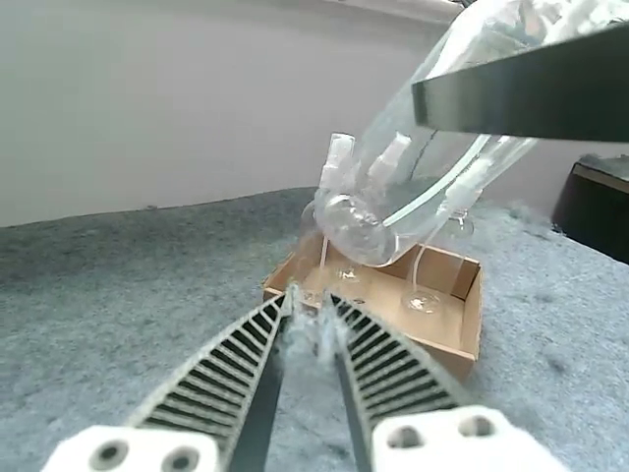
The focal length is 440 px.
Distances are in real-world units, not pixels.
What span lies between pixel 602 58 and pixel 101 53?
425 millimetres

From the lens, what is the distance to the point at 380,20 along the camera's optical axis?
0.559 metres

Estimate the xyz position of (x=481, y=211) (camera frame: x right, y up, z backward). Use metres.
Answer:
(0.245, 0.035, -0.654)

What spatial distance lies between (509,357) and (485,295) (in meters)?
0.091

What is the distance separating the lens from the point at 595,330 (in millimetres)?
417

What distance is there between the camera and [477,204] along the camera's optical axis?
681 millimetres

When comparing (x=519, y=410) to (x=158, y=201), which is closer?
(x=519, y=410)

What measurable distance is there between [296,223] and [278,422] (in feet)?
0.914

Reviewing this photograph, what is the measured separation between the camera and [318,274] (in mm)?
426

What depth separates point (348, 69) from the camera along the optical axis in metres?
0.568

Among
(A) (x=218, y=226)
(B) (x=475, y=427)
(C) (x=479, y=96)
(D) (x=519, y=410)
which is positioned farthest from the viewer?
(A) (x=218, y=226)

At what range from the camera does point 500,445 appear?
0.239 feet

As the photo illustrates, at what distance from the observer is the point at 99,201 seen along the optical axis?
0.462 metres

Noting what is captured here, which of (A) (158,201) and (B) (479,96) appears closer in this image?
(B) (479,96)

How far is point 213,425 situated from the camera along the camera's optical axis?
0.086 meters

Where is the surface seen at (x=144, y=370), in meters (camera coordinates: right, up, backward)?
(-0.112, -0.089, -0.293)

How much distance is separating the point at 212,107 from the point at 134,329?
0.869 feet

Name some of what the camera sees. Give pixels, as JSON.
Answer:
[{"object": "clear bottle", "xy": [393, 188]}]
